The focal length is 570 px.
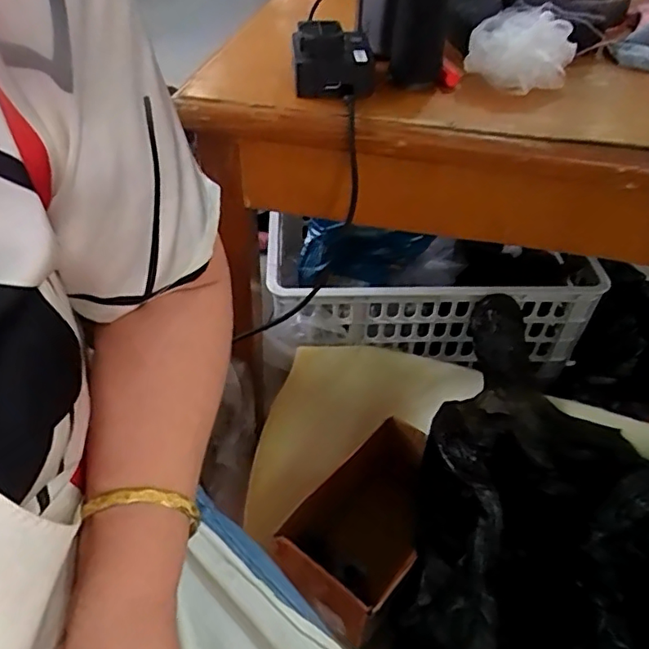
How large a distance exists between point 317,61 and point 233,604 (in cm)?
43.6

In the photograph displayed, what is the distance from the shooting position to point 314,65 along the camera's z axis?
0.50 metres

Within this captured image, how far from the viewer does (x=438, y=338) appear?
0.87 meters

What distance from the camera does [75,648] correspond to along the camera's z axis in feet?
0.77

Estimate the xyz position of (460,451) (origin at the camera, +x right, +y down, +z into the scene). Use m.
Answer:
(0.118, 0.109, 0.493)

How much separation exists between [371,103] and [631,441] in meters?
0.52

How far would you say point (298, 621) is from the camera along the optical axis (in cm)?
34.3

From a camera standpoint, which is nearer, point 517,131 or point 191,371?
point 191,371

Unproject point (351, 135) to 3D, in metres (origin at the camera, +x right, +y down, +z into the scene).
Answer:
(0.023, -0.164, 0.484)

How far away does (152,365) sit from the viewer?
0.31 m

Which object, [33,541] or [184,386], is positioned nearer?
[33,541]

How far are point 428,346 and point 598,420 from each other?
0.26m

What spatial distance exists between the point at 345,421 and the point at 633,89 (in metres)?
0.56

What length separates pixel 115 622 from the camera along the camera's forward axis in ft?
0.78

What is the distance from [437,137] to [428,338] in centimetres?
43.7

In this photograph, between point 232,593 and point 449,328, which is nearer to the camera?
point 232,593

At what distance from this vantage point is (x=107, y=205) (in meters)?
0.24

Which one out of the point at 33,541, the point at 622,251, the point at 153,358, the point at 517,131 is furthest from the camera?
the point at 622,251

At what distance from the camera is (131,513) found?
26.9cm

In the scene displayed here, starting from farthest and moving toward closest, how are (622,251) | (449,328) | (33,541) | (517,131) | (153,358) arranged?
(449,328)
(622,251)
(517,131)
(153,358)
(33,541)

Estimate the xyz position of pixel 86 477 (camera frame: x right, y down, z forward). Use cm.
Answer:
(-11.9, 7.6, 28.3)

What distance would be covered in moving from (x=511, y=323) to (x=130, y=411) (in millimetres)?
580

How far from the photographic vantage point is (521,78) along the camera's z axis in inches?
20.28
